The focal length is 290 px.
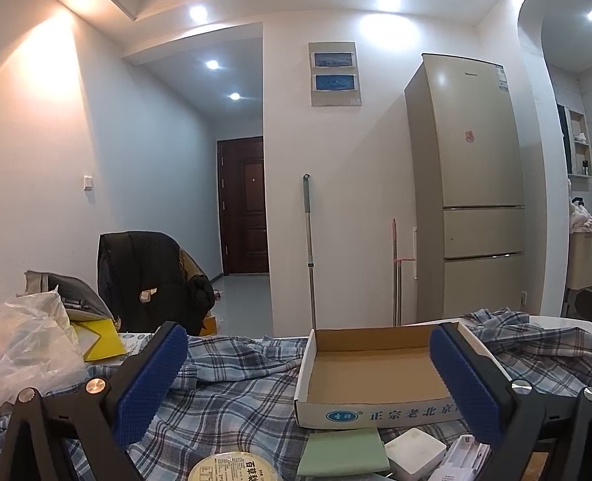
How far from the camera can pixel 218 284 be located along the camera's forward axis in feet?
13.251

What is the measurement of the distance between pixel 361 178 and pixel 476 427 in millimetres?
1799

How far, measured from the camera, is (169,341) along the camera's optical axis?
3.60 inches

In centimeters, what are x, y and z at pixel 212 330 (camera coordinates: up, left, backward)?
(-75.1, 70.2, -230.6)

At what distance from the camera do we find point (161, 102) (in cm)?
266.7

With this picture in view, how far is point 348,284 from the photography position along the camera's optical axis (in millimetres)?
1813

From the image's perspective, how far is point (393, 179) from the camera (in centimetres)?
174.6

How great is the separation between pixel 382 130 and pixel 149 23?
6.386 feet

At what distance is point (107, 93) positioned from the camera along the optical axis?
1.749 metres

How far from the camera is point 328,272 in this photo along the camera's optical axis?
5.974 ft

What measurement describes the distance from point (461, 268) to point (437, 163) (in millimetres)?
536

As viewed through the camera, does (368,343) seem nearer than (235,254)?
Yes

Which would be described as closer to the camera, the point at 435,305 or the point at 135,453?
the point at 135,453

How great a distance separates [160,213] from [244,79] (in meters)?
1.733

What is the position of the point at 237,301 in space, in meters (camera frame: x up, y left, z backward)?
(-0.693, 0.675, -3.246)

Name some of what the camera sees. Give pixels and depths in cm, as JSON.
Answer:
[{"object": "beige fridge", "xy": [471, 184], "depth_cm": 123.2}, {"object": "blue-and-white plaid cloth", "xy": [233, 374], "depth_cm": 37.5}, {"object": "black jacket", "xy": [143, 279], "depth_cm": 138.3}, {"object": "mop", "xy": [309, 251], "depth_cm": 180.9}]

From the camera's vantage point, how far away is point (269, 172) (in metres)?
1.817

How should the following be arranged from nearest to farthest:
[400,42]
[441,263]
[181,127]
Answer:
1. [441,263]
2. [400,42]
3. [181,127]
